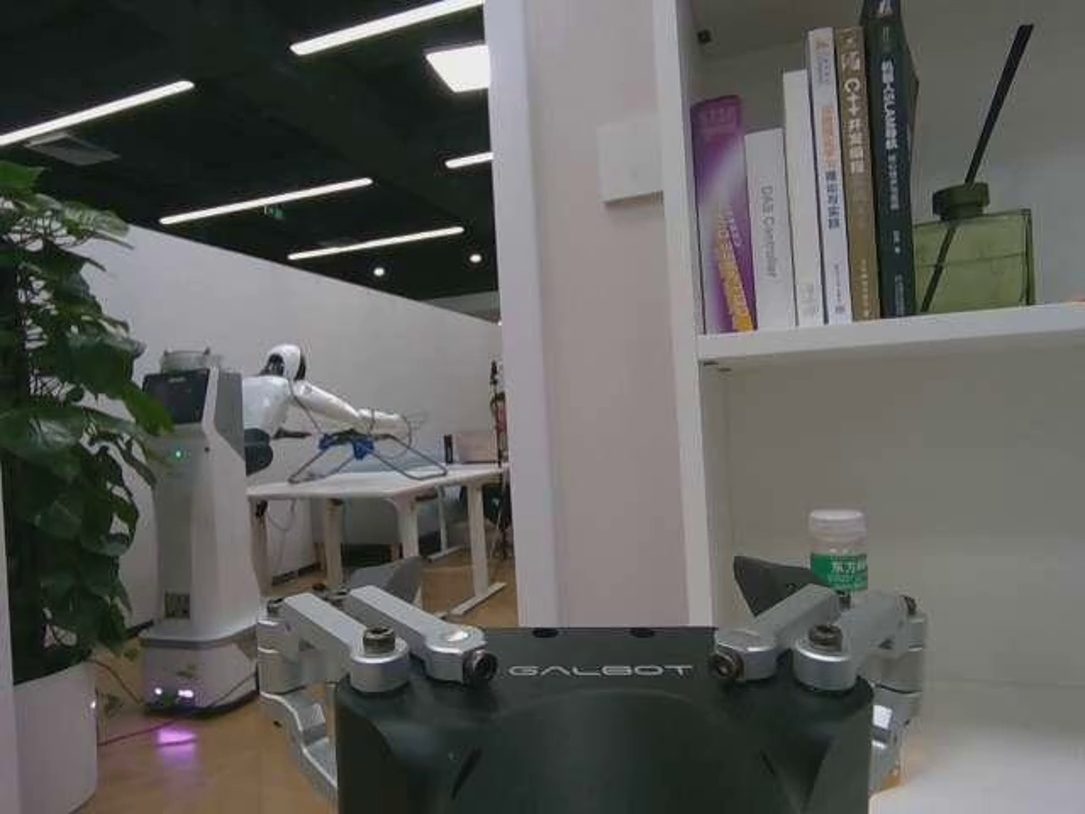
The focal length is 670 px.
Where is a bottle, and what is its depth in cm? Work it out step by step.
Location: (838, 529)
Edges: (810, 558), (864, 556)
Span in the image = √((864 − 810)² + (558 − 556)²) = 54 px
Actual span ≈ 3.8 cm
Depth = focal length × actual span ÷ span in the image = 670 × 3.8 ÷ 54 = 47.1 cm
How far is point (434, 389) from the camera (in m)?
5.740
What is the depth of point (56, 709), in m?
1.779
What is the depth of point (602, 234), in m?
0.780
